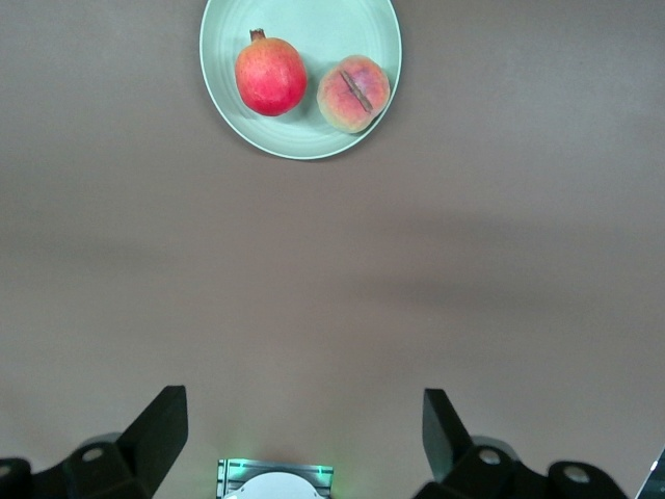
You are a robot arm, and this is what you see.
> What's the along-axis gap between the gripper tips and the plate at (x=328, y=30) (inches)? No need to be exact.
13 inches
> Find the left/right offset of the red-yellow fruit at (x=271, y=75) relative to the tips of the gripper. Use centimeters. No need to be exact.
left 5 centimeters
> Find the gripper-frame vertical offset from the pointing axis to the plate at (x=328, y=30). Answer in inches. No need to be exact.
up 11 inches
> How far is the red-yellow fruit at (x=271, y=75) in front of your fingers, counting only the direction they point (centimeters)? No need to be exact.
27 centimeters
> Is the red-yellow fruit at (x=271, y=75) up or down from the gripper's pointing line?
up
